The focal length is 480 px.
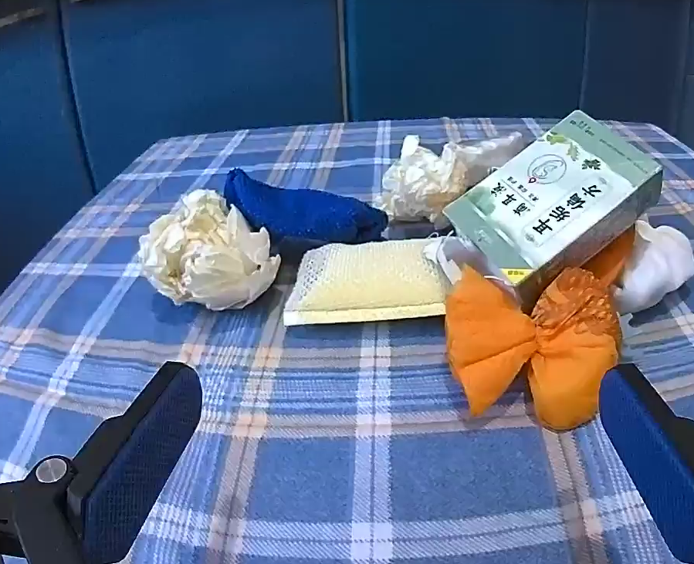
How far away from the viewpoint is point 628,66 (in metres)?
0.775

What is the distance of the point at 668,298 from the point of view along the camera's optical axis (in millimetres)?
204

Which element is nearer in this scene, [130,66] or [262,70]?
[130,66]

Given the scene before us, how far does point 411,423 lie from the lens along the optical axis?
0.171 metres

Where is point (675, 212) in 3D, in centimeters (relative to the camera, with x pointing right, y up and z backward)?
(22.8, 4.3, -27.2)

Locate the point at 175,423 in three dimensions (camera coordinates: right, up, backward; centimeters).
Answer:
(-3.9, -3.2, -9.9)

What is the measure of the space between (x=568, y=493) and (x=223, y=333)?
0.540 feet

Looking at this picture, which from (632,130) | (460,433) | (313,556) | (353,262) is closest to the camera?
(313,556)

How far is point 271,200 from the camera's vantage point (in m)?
0.235

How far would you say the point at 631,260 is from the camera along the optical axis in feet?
0.623

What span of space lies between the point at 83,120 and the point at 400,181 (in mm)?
492

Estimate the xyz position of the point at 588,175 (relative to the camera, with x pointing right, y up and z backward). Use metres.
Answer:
(0.101, 0.044, -0.179)

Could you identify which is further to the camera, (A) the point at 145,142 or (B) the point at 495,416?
(A) the point at 145,142

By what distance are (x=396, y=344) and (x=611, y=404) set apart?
119 mm

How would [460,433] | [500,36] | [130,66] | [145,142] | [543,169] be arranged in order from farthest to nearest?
[500,36]
[145,142]
[130,66]
[543,169]
[460,433]

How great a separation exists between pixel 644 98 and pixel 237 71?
845 mm

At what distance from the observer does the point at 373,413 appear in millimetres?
178

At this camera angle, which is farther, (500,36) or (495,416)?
(500,36)

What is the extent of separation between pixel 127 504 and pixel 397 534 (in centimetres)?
9.0

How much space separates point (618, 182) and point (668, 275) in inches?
2.28

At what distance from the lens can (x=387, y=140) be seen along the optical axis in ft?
1.391

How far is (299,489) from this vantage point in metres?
0.153

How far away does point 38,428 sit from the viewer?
0.578 feet
